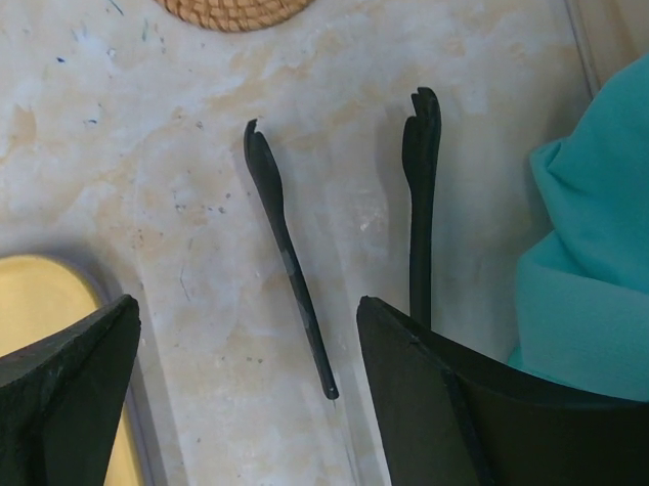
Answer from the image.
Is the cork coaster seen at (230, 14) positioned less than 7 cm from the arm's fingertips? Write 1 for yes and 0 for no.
0
